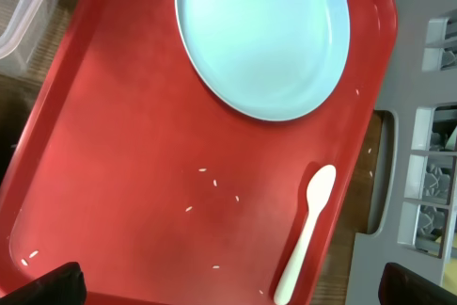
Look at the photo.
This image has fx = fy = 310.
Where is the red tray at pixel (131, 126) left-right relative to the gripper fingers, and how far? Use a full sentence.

For the fingers to line up with the red tray at pixel (131, 126), the hand should shift 84 millimetres to the left.

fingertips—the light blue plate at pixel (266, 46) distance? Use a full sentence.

The light blue plate at pixel (266, 46) sits 254 millimetres from the gripper's fingertips.

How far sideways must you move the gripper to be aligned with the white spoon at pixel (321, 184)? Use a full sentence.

To line the gripper up with the white spoon at pixel (321, 184), it needs to move 94 millimetres to the right.

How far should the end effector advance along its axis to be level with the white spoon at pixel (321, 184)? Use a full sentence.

In the pointing direction, the distance still to close between the jaws and the white spoon at pixel (321, 184) is 220 millimetres.

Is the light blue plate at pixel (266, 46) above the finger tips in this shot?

Yes.

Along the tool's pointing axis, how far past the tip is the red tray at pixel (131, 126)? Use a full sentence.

Along the gripper's pointing direction, the red tray at pixel (131, 126) lies ahead of the fingertips by 167 millimetres.

